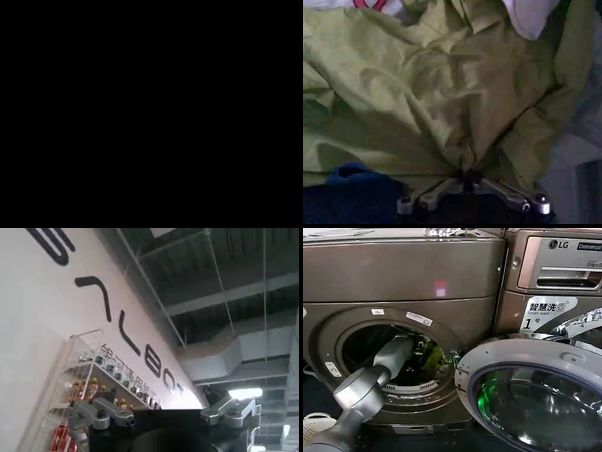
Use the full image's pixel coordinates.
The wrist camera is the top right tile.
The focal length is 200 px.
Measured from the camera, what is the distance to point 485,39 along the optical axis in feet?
0.805

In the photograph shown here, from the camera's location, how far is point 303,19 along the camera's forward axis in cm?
25.6

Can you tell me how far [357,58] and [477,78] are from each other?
0.522 feet

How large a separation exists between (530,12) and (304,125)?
1.102ft

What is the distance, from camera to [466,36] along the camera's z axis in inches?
9.76

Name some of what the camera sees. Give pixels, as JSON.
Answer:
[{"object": "clothes", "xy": [411, 91]}]

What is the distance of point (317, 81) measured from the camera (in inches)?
10.53

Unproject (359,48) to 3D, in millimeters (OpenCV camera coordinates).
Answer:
(-122, -82, 263)

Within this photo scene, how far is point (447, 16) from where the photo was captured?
244 millimetres

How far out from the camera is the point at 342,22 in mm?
260

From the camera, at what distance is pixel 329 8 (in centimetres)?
25.7

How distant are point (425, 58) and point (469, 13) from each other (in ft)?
0.244

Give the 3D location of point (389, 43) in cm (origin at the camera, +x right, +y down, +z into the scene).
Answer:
(-8.1, -8.8, 25.8)

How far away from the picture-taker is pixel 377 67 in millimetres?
262

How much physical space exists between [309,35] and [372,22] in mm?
82
